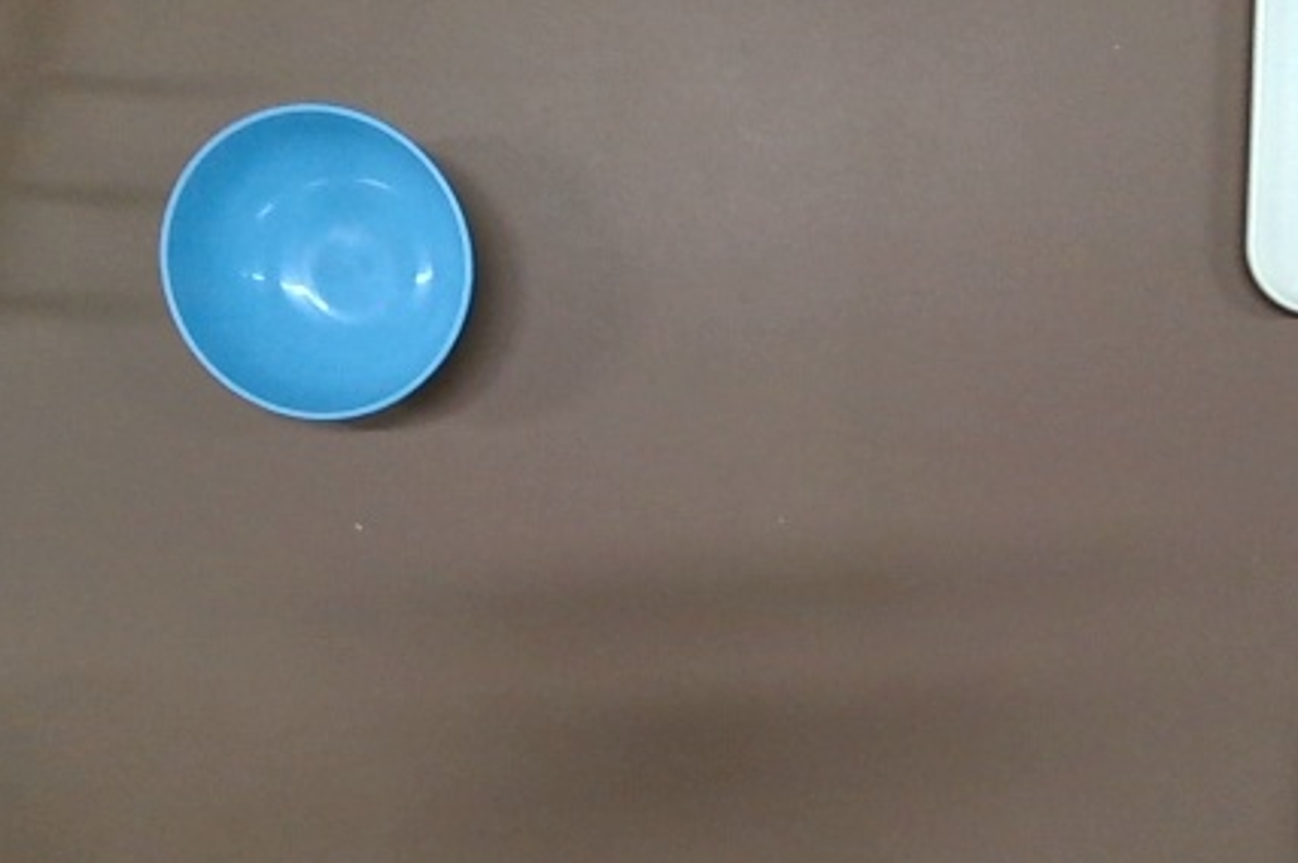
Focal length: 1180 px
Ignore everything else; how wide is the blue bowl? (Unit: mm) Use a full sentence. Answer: The real width of the blue bowl is roughly 132 millimetres.
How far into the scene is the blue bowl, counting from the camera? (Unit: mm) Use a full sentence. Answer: Judging by eye, the blue bowl is 540 millimetres from the camera.
